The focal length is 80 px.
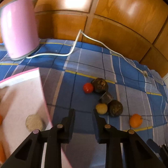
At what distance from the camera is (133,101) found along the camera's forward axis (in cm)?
22.6

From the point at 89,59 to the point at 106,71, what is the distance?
0.077 metres

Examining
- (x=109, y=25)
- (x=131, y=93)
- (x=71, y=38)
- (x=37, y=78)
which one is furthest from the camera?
(x=71, y=38)

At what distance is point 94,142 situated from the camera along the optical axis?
13.5 centimetres

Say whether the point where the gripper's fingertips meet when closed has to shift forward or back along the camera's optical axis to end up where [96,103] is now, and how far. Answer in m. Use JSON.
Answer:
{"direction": "forward", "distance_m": 0.066}

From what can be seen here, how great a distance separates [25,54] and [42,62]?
0.300 feet

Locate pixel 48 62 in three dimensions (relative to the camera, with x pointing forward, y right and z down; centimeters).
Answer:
(23.0, -11.2, -6.9)

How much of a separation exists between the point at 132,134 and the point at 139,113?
204 millimetres

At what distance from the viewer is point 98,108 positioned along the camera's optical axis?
0.170m

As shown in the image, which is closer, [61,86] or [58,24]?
[61,86]

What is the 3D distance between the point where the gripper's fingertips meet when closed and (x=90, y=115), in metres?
0.054

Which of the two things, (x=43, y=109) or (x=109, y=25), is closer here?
(x=43, y=109)

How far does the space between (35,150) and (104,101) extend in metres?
0.167

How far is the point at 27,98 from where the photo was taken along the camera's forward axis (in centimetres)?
15.3

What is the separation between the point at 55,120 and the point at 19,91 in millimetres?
121

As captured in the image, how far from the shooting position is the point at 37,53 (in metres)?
0.248

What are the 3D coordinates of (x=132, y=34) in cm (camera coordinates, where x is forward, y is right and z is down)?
(29.1, 25.0, -26.1)

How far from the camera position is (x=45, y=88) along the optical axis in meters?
0.180

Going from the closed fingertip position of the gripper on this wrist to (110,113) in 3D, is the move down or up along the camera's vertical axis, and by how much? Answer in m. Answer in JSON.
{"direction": "down", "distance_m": 0.026}

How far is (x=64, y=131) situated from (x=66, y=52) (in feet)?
0.902

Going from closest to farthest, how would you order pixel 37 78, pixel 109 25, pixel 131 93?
pixel 37 78 < pixel 131 93 < pixel 109 25

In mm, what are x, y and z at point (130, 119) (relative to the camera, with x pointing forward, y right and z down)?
(176, 129, 94)

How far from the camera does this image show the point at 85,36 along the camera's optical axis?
0.291 meters

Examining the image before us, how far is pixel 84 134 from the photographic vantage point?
14.1 cm

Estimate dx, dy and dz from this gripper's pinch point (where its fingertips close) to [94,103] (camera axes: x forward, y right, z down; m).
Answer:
(0.064, 0.027, 0.003)

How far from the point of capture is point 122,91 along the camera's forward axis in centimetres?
23.7
